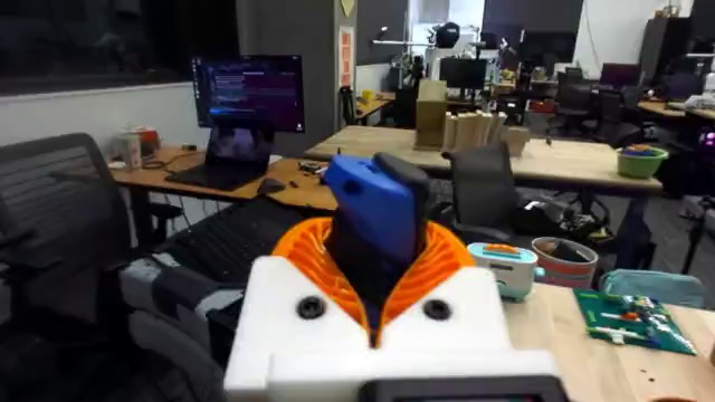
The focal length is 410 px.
From where the picture was taken, the point at (193, 32) is about 2.77 m away.
The camera is separated from the point at (621, 259) by 2.30 m.
Between the point at (74, 20) and the point at (615, 125), the one that lies farther from the camera is the point at (615, 125).
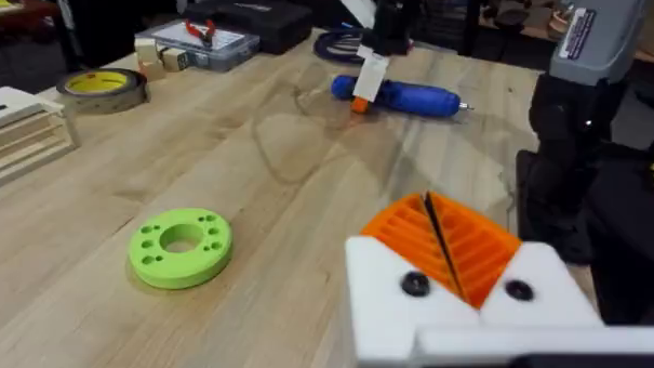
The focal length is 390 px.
From where the picture was taken, the point at (56, 37) is about 3.00 m away.
The camera is separated from the point at (159, 95) by 0.62 m.
Between the point at (548, 134) and the point at (118, 363), the one that lies farther from the camera is the point at (548, 134).
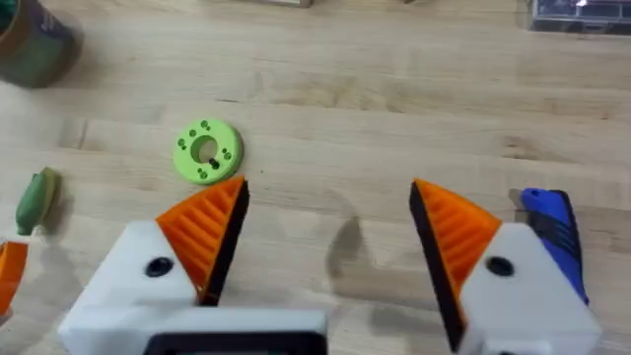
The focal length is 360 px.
From where the picture was taken, the point at (338, 81) is about 0.47 m away.
The camera is separated from the point at (443, 62) by 0.45 m.
Between the point at (448, 186) and the point at (313, 35), the one that lies farther from the camera is the point at (313, 35).
